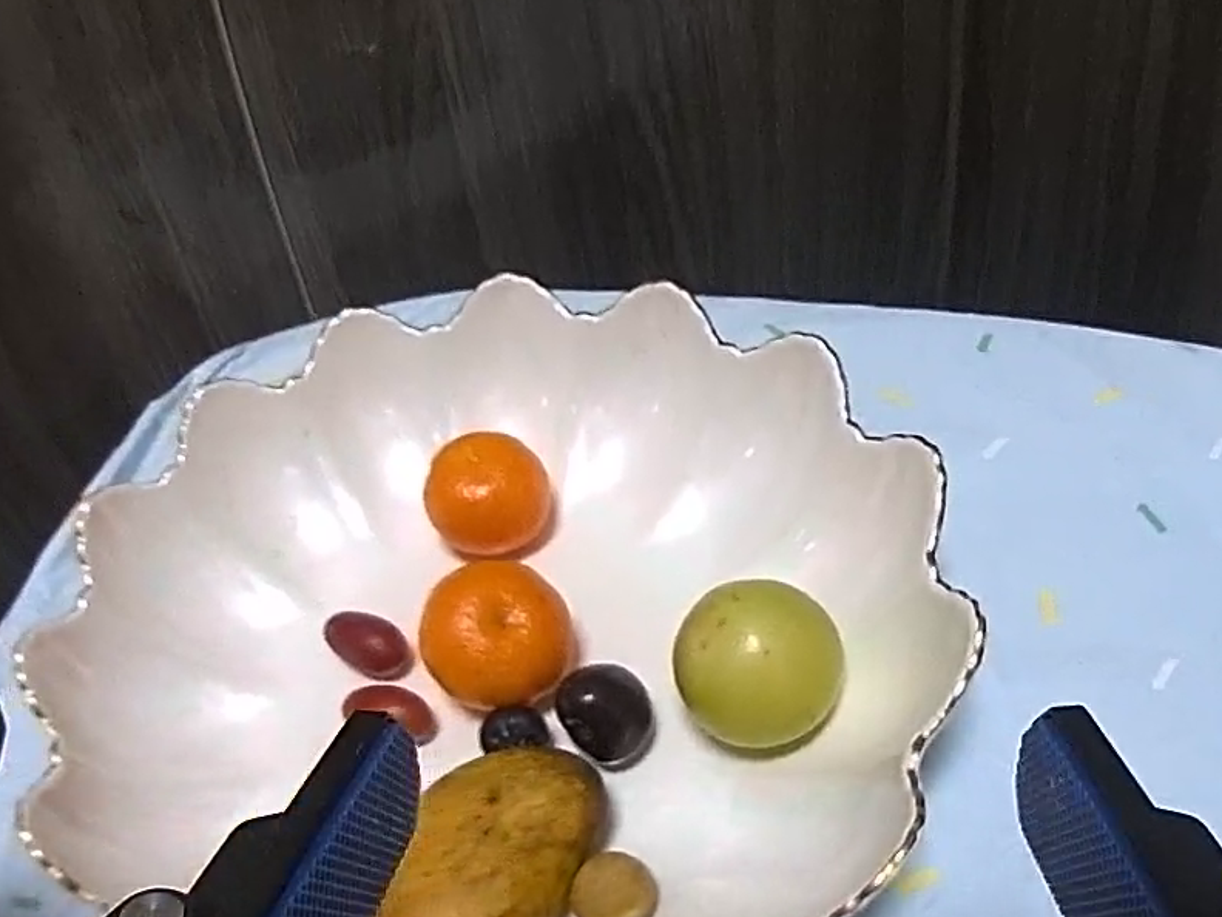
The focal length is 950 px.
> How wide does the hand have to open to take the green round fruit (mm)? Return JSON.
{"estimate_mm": 47}
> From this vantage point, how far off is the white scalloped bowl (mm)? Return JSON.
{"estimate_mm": 279}
